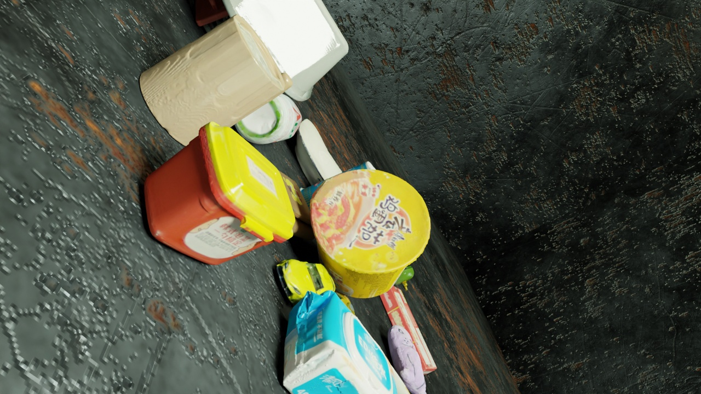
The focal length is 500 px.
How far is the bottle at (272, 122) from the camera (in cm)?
69.2
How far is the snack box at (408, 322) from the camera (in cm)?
85.4
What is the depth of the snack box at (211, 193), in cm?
37.2
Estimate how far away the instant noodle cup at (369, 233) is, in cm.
61.0
